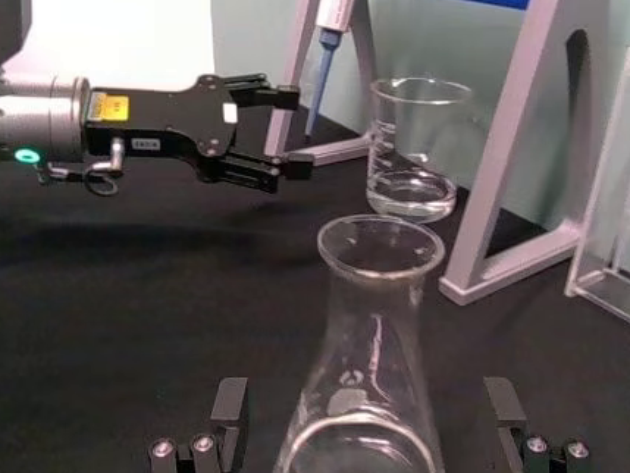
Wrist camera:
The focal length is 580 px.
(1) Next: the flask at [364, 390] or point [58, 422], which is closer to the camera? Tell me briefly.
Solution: It looks like the flask at [364, 390] is nearer.
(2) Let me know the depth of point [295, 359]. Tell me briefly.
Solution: Around 36.6 cm.
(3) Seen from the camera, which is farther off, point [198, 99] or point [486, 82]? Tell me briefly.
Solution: It would be point [486, 82].
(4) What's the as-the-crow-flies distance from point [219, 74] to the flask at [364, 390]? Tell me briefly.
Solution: About 97.6 cm apart.
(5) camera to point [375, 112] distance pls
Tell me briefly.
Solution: The depth is 51.2 cm.
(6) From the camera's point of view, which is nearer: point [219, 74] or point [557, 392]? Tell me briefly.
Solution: Point [557, 392] is closest.
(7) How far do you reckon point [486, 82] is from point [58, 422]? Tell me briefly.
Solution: About 45.9 cm, straight-line.
